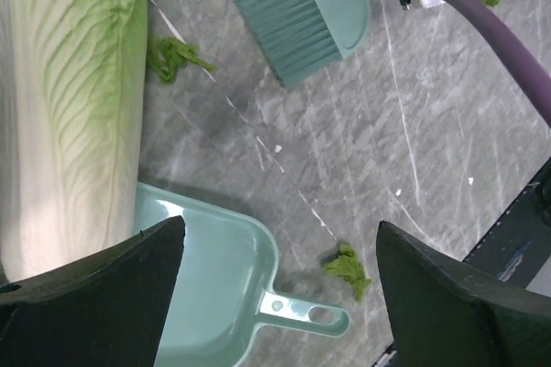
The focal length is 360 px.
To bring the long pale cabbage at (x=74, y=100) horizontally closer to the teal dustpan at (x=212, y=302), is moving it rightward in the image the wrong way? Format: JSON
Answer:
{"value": "no"}
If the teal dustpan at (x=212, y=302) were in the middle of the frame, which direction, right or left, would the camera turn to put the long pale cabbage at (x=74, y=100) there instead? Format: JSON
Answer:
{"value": "left"}
